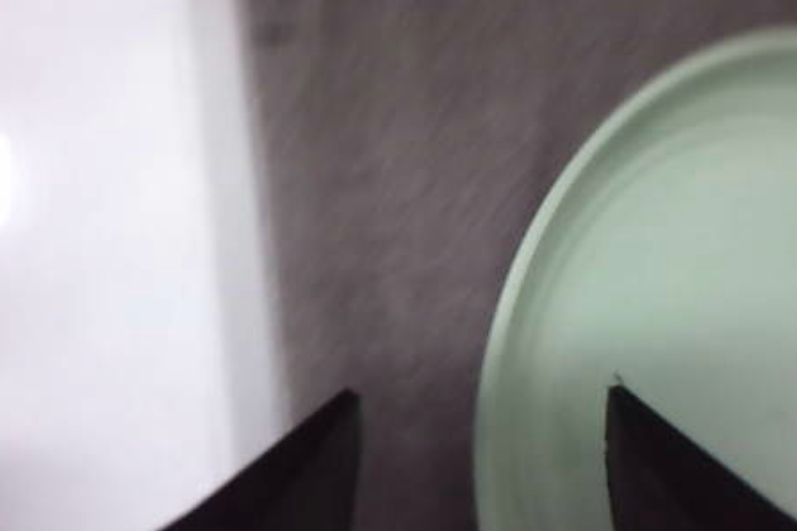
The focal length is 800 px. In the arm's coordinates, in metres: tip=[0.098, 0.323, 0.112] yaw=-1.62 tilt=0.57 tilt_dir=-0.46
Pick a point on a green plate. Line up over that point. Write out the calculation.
Green plate: pixel (785, 245)
Spot straight below the gripper: (392, 383)
Offset right in the picture ≈ 0.117 m
Offset up in the picture ≈ 0.042 m
Picture right, in the arm's axes = (cos(yaw), sin(yaw)) = (cos(-1.62), sin(-1.62)) = (-0.049, -0.999)
Picture up, in the arm's axes = (-sin(yaw), cos(yaw)) = (0.999, -0.049)
Move = offset right × picture right + offset up × picture up = 0.117 × (-0.049, -0.999) + 0.042 × (0.999, -0.049) = (0.036, -0.119) m
New position = tip + move = (0.098, 0.323) + (0.036, -0.119) = (0.134, 0.204) m
Distance to move = √(0.036² + (-0.119)²) = 0.124 m
Lined up already (within 0.02 m)? 0.124 ≥ 0.02, so no
